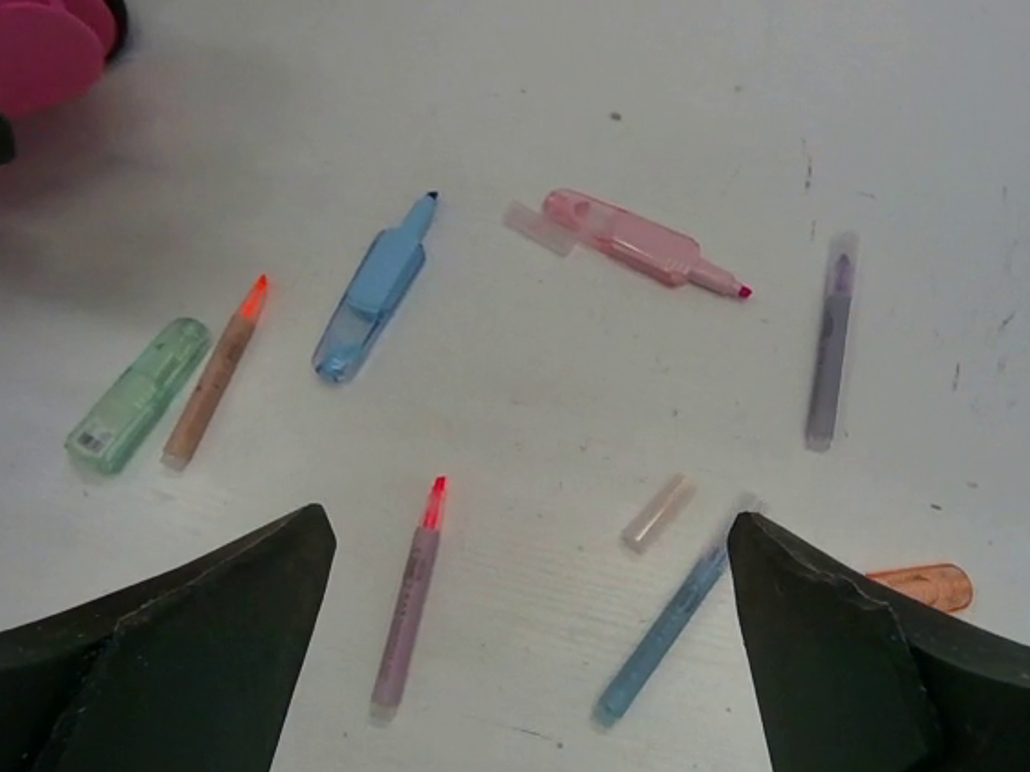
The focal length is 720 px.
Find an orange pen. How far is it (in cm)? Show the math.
Location: (185, 438)
Opposite edges: (171, 467), (265, 277)
Apparent size = sqrt((265 - 171)**2 + (467 - 277)**2) = 212 px
True size ~ 10.6 cm
Distance = focal length * true size / apparent size = 720 * 10.6 / 212 = 36.0 cm
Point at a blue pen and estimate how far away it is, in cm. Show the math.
Location: (394, 260)
Opposite edges: (358, 272), (402, 299)
Apparent size = sqrt((402 - 358)**2 + (299 - 272)**2) = 52 px
True size ~ 2.5 cm
Distance = focal length * true size / apparent size = 720 * 2.5 / 52 = 34.6 cm
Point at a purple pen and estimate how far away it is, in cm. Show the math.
Location: (421, 557)
Opposite edges: (381, 717), (441, 476)
Apparent size = sqrt((441 - 381)**2 + (717 - 476)**2) = 248 px
True size ~ 10.7 cm
Distance = focal length * true size / apparent size = 720 * 10.7 / 248 = 31.1 cm
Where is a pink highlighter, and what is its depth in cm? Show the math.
Location: (644, 246)
Opposite edges: (549, 196), (748, 296)
Apparent size = sqrt((748 - 549)**2 + (296 - 196)**2) = 223 px
True size ~ 11.6 cm
Distance = focal length * true size / apparent size = 720 * 11.6 / 223 = 37.5 cm
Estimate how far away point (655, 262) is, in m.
0.36
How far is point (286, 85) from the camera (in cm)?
41.1
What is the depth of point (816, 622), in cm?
10.4
